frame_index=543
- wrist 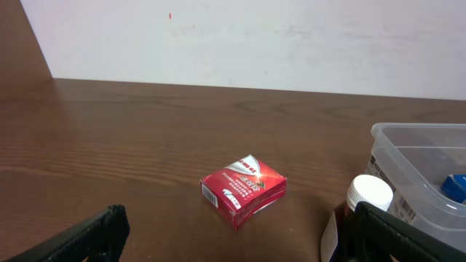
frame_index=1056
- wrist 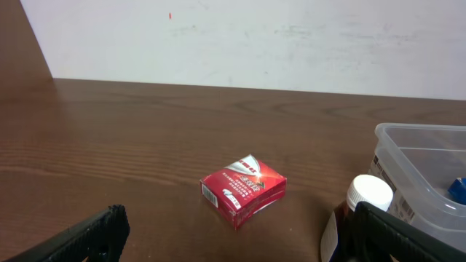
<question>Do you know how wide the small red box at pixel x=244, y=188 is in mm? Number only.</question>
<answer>84</answer>
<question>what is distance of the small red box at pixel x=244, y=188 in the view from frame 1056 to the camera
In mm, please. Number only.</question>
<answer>279</answer>
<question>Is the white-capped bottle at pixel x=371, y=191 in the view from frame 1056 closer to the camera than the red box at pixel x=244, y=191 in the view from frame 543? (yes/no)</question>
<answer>Yes</answer>
